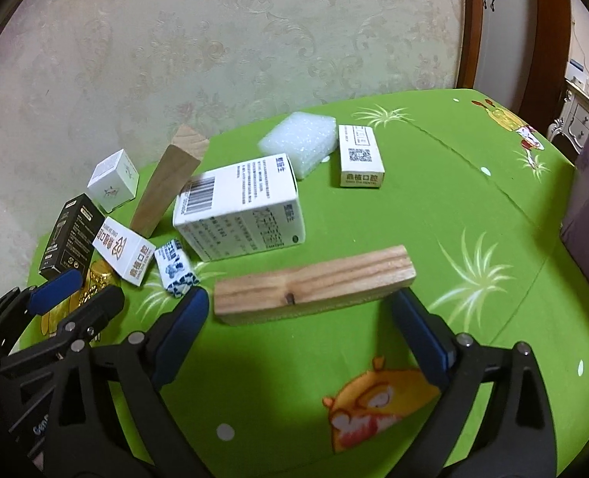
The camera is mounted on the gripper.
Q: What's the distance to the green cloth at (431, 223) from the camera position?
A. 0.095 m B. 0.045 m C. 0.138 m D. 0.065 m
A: C.
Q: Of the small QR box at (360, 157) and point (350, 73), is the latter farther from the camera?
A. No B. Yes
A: B.
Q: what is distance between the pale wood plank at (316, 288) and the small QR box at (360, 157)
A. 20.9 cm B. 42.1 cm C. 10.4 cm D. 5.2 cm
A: C.
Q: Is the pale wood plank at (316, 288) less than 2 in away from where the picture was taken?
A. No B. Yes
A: A.
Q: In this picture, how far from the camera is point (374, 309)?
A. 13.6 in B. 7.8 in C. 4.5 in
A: C.
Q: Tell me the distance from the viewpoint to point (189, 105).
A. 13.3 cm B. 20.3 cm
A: B.
